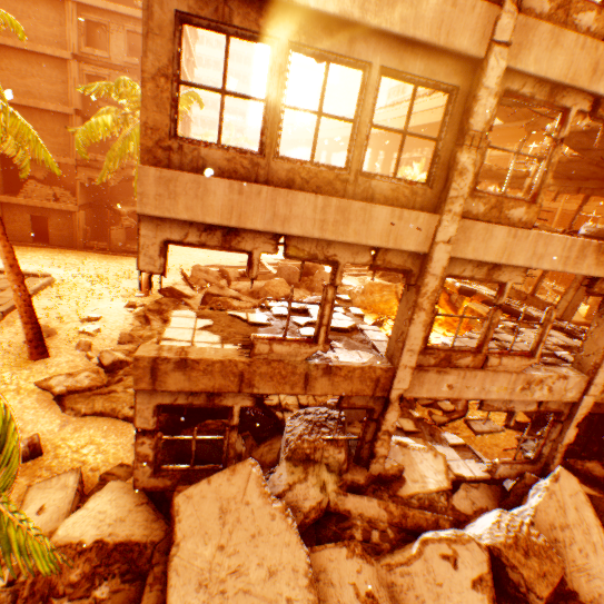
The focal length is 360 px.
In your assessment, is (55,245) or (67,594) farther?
(55,245)

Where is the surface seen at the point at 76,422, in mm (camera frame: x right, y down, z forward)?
(-6063, 3228, 9540)

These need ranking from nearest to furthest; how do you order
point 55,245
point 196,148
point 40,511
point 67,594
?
point 196,148, point 67,594, point 40,511, point 55,245

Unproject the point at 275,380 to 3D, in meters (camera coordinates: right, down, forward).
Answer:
(-0.50, 1.47, 6.63)

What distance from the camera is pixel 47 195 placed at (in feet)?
80.6

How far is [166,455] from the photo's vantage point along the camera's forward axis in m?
9.10

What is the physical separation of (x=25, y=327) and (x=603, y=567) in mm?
16352

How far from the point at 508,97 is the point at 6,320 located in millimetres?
17922

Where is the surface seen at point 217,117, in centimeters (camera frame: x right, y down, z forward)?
(-1467, -3200, 6151)

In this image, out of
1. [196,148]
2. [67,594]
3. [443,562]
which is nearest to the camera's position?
[196,148]

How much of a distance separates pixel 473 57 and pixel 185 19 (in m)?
4.16

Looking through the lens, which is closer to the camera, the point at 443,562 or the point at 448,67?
the point at 448,67

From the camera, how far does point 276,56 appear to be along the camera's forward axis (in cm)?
498

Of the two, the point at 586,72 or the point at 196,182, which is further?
the point at 586,72

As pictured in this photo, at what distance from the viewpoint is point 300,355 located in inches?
262

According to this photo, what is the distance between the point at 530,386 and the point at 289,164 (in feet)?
23.4

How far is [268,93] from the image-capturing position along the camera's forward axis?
512cm

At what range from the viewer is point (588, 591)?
6797 mm

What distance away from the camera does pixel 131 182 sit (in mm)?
34152

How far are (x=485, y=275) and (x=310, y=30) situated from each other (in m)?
5.13

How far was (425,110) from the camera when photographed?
4204cm

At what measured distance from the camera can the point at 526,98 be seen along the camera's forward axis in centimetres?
586

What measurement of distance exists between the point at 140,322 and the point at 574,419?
15.3 metres
